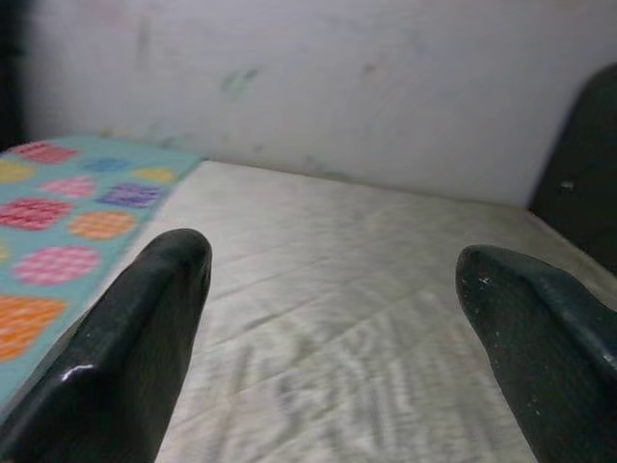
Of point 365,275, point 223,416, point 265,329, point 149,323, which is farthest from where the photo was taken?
point 365,275

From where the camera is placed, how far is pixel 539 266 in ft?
0.256

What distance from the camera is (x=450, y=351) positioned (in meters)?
0.674

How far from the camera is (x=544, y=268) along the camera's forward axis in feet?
0.252

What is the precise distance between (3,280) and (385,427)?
2.105 ft

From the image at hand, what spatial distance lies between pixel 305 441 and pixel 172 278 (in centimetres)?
47.3

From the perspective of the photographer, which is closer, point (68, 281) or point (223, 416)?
point (223, 416)

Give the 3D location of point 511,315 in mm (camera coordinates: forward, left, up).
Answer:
(78, -39, -16)

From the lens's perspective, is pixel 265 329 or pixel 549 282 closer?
pixel 549 282

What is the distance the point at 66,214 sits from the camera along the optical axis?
2.772ft

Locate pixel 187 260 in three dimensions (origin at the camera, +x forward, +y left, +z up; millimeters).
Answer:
(83, 27, -6)

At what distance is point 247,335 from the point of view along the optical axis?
24.52 inches

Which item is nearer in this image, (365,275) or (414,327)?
(414,327)

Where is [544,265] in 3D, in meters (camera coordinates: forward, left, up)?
(0.078, -0.046, -0.006)

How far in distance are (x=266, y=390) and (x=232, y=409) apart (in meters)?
0.053

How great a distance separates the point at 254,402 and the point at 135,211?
0.589 meters

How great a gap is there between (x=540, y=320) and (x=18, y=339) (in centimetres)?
66.5

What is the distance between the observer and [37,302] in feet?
2.007

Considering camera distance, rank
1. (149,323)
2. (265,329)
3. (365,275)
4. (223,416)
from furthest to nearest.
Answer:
(365,275)
(265,329)
(223,416)
(149,323)

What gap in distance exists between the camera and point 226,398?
1.681 feet

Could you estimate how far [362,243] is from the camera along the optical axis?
970 millimetres

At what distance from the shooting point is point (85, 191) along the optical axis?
948mm

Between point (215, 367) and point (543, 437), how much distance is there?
21.26 inches
